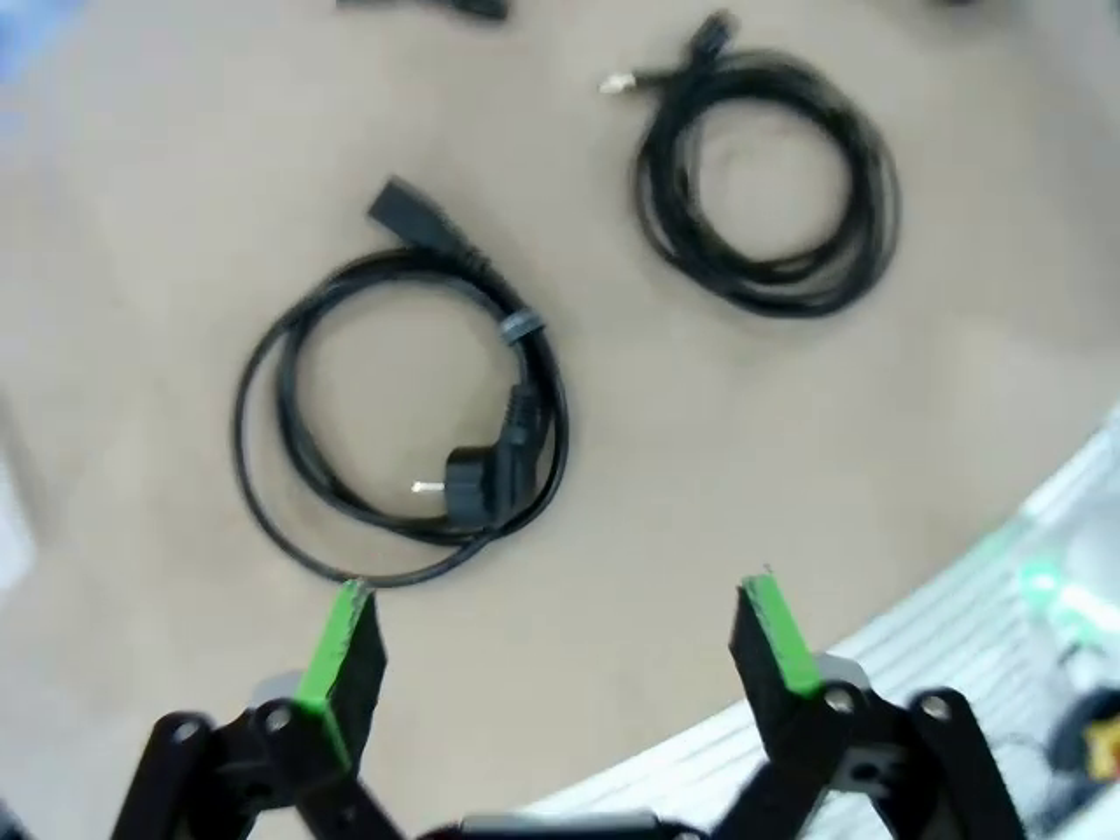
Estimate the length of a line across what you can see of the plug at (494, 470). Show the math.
True size ~ 5.8 cm
Edge pixels: (448, 516), (541, 425)
Apparent size = sqrt((541 - 448)**2 + (516 - 425)**2) = 130 px
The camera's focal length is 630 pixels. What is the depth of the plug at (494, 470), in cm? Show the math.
Distance = focal length * true size / apparent size = 630 * 5.8 / 130 = 28.1 cm
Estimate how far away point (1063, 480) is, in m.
0.481
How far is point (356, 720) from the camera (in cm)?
11.0
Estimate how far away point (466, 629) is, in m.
0.316
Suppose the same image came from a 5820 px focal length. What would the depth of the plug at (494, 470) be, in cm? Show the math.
Distance = focal length * true size / apparent size = 5820 * 5.8 / 130 = 259.7 cm
